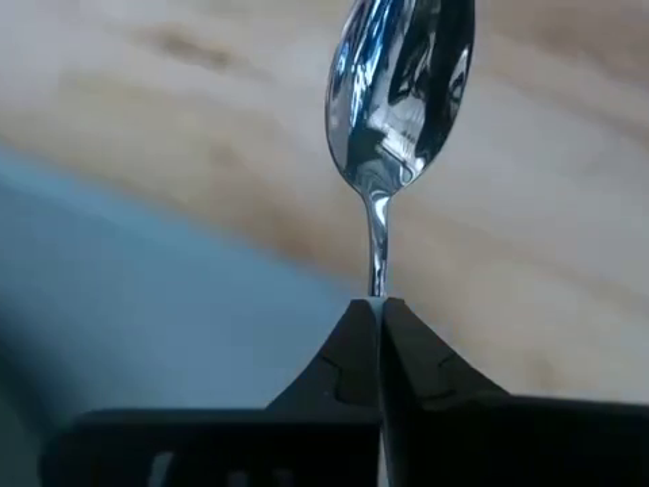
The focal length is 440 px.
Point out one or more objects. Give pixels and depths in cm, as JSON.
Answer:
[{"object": "spoon", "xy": [400, 81], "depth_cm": 10.5}]

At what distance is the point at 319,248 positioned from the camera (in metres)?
0.158

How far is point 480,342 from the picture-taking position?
159mm

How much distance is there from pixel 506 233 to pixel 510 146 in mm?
31

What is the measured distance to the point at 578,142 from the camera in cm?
15.8

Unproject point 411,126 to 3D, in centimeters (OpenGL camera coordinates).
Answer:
(2.1, 2.9, -10.7)

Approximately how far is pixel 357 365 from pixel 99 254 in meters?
0.124

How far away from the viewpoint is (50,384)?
15.7 centimetres

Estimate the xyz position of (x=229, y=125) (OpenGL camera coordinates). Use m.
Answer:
(-0.034, 0.042, -0.157)

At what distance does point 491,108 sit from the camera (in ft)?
0.518

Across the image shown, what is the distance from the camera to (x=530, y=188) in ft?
0.520

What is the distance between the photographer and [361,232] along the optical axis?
0.158 meters

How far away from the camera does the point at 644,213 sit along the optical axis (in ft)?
0.522

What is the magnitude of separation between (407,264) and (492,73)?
7.5 centimetres

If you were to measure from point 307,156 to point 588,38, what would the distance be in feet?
0.361
